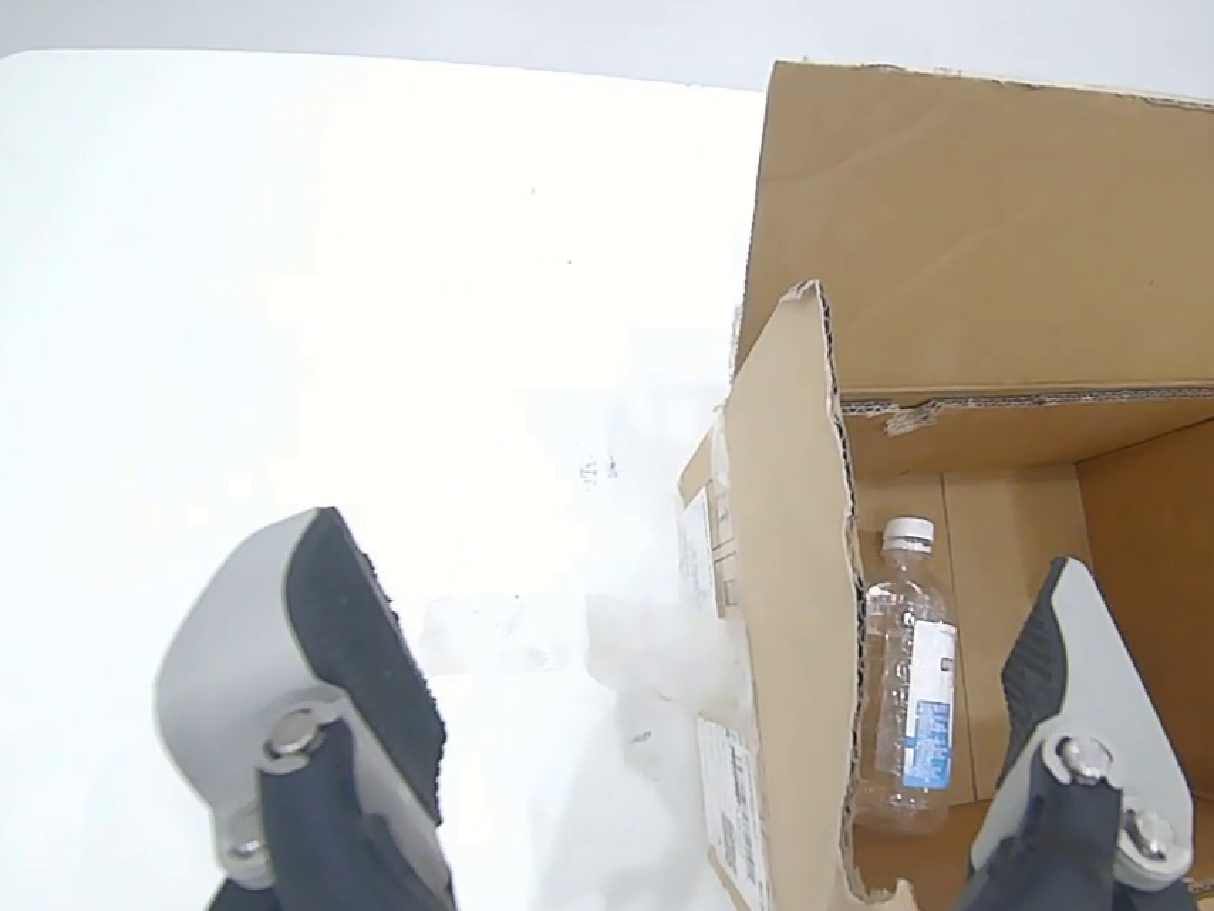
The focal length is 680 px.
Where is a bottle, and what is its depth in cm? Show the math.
Position in the image: (910, 637)
Edges: (900, 833), (915, 518)
Size in the image = √((915 - 900)² + (833 - 518)²) = 315 px
Physical size ≈ 18.5 cm
Distance from the camera = focal length × physical size / size in the image = 680 × 18.5 / 315 = 39.9 cm
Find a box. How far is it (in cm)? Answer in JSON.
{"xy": [1031, 320], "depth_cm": 28.6}
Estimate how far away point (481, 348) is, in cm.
42.3
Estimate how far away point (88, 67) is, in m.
0.394
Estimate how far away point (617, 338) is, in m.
0.440
